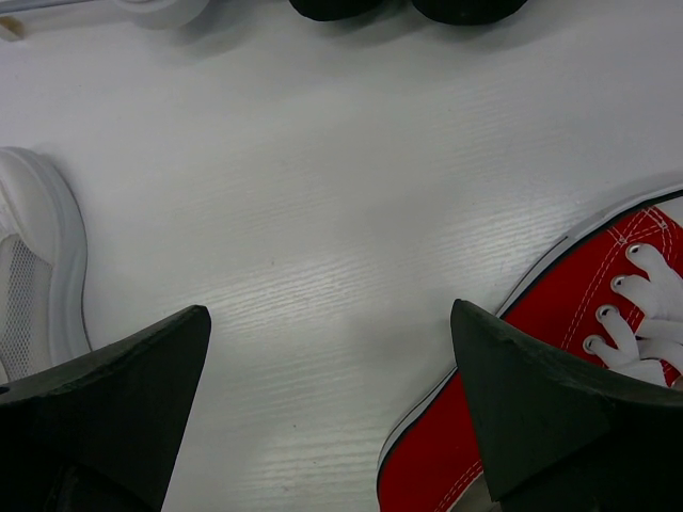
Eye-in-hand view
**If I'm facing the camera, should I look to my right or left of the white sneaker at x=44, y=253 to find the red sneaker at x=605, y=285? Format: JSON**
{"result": "left"}

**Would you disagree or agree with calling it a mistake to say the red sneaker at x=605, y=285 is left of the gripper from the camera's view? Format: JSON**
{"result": "agree"}

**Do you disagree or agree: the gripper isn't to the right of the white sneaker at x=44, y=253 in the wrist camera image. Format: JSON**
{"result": "disagree"}

